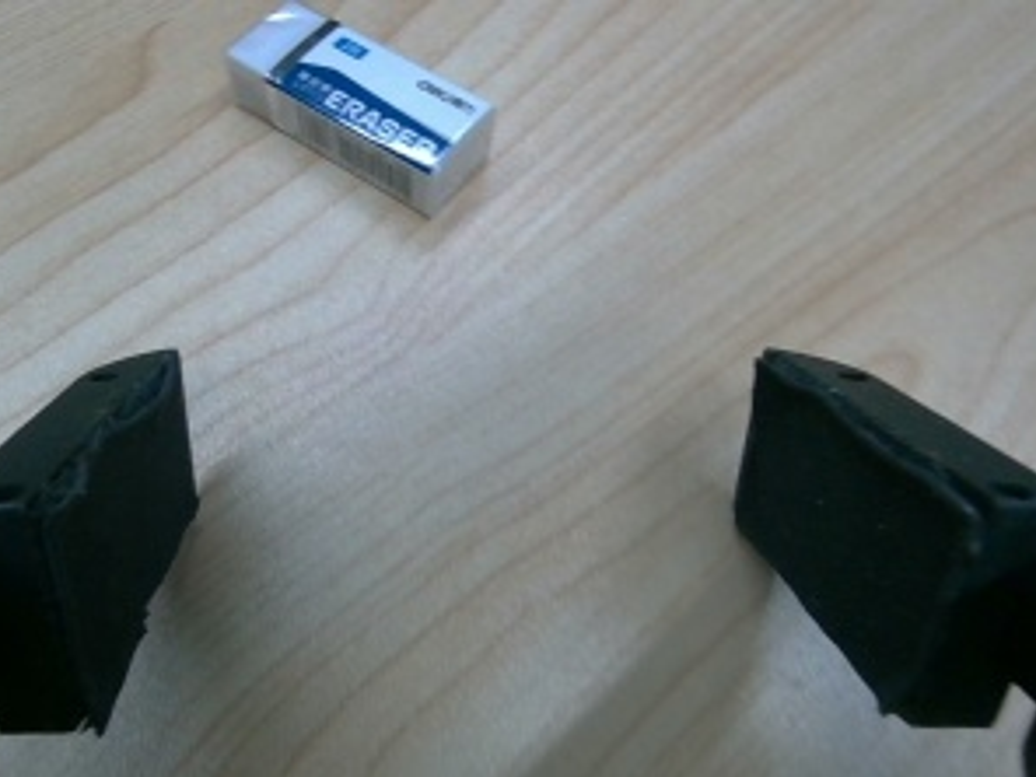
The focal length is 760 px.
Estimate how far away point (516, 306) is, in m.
0.12
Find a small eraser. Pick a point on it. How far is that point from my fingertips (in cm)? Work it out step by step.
Where the fingertips would meet: pixel (485, 463), depth ≈ 11.2 cm
Small eraser: pixel (369, 106), depth ≈ 11.6 cm
Ahead = object depth - fingertip depth = 11.6 - 11.2 = 0.4 cm
Right of the fingertips ≈ -1.7 cm
Down from the fingertips ≈ -5.5 cm
Total distance = sqrt(ahead^2 + right^2 + down^2) = sqrt(0.4^2 + (-1.7)^2 + (-5.5)^2) = 5.8 cm
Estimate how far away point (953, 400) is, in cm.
10.9
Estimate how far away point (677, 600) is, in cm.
9.7
